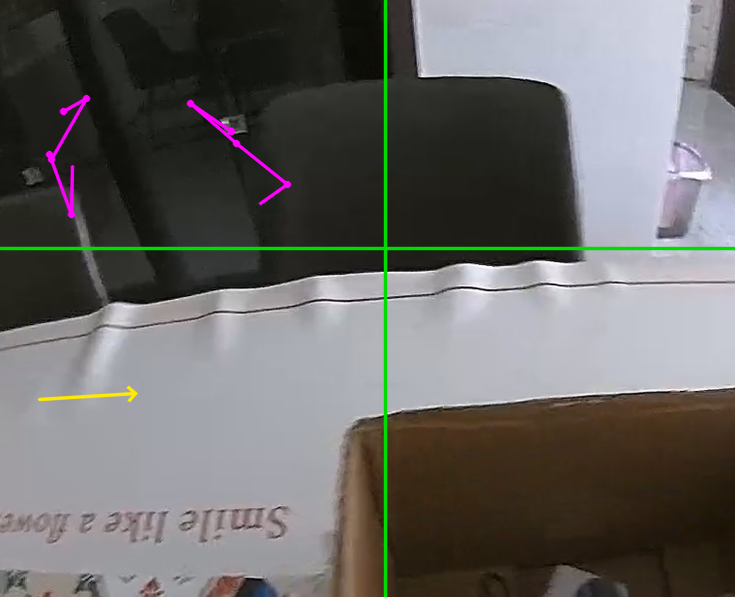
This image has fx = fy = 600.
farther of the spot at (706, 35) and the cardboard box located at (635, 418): The spot at (706, 35).
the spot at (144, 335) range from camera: 0.545 m.
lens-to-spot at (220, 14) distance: 1.253 m.
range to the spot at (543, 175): 0.656 m.
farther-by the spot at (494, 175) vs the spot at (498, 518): 0.403 m.
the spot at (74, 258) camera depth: 0.616 m.
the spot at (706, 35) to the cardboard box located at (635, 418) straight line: 3.573 m.
